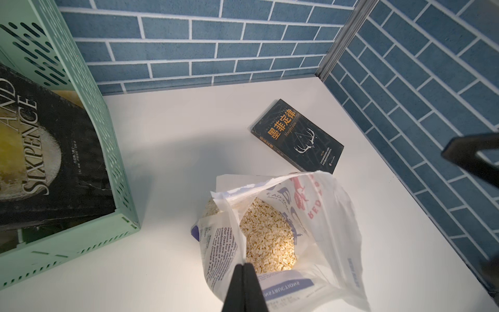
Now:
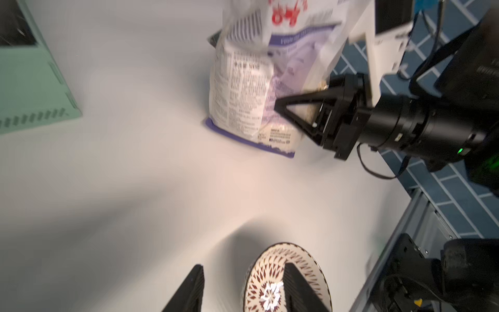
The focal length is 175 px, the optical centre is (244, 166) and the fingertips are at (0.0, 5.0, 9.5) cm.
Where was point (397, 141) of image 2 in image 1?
out of view
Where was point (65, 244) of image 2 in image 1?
out of view
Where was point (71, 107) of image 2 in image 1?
[133, 229]
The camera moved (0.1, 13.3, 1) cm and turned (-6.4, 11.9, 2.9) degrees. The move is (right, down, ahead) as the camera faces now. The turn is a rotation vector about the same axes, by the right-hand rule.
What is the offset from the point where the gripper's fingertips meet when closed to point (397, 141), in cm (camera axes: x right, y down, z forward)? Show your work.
In image 1: out of view, so can't triangulate
Estimated depth ≈ 20.2 cm
Right of the camera = (x - centre x) · depth / focal length = (397 - 244) · 20.2 / 175 = 17.7 cm
Down from the camera = (y - centre y) · depth / focal length = (141 - 166) · 20.2 / 175 = -2.9 cm
Offset = (right, down, depth) - fingertips = (17.7, -2.9, 20.2) - (0.0, 5.0, 9.5) = (17.7, -7.9, 10.7) cm
Would the fingertips close on that exact spot? no
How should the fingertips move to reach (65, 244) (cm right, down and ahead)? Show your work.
In image 1: out of view, so can't triangulate
Estimated depth ≈ 17.6 cm
Right of the camera ≈ -18.0 cm
Down from the camera ≈ 7.3 cm
Offset = (right, down, depth) - fingertips = (-18.0, 7.3, 17.6) - (0.0, 5.0, 9.5) = (-18.0, 2.3, 8.1) cm
Would the fingertips close on that exact spot? no
